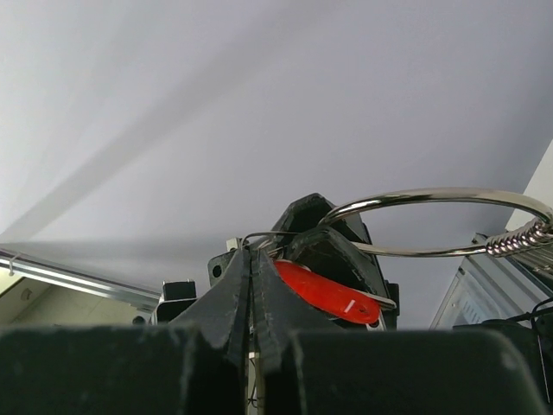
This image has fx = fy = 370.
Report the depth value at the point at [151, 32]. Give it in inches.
22.7 in
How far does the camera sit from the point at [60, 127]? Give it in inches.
25.3 in
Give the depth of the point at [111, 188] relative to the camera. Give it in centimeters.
68.4 cm
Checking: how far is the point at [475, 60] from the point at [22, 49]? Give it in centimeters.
72.1 cm
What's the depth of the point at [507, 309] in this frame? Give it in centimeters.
55.5 cm
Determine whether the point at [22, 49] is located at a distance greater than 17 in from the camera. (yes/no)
Yes
